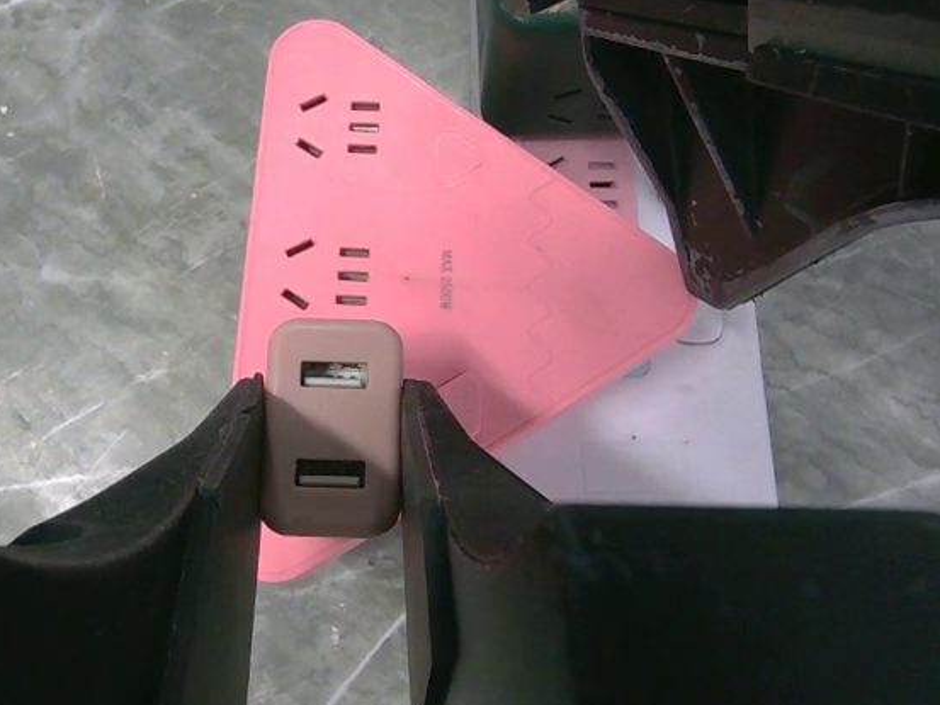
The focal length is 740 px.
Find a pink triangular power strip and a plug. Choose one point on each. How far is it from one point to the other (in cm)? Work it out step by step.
Pink triangular power strip: at (410, 218), depth ≈ 19.1 cm
Plug: at (334, 430), depth ≈ 13.5 cm
Offset in the image plane ≈ 4.8 cm
Depth offset = 19.1 − 13.5 = 5.6 cm
Straight-line distance = √(offset in the image plane² + depth offset²) = √(4.8² + 5.6²) = 7.4 cm
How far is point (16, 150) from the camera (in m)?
0.271
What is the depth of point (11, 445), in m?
0.244
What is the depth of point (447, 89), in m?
0.268
